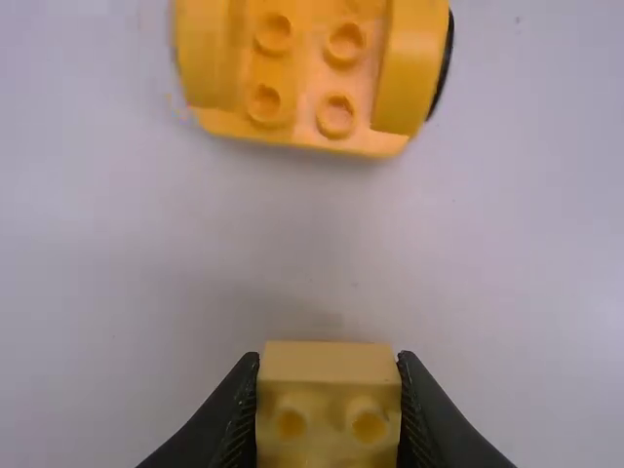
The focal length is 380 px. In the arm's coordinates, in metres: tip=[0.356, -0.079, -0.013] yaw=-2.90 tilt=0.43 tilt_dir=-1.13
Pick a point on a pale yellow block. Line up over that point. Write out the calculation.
Pale yellow block: pixel (328, 390)
Where the gripper would land: (322, 375)
Gap right in the picture ≈ 0.002 m
Gap up in the picture ≈ 0.000 m
Picture right, in the arm's axes = (cos(yaw), sin(yaw)) = (cos(-2.90), sin(-2.90)) = (-0.971, -0.239)
Picture up, in the arm's axes = (-sin(yaw), cos(yaw)) = (0.239, -0.971)
Move = gap right * picture right + gap up * picture up = 0.002 * (-0.971, -0.239) + 0.000 * (0.239, -0.971) = (-0.002, 0.000) m
Goal = tip + move = (0.356, -0.079) + (-0.002, 0.000) = (0.354, -0.079) m
Length of the move = sqrt((-0.002)^2 + 0.000^2) = 0.002 m
Lined up already (within 0.02 m)? 0.002 < 0.02, so yes
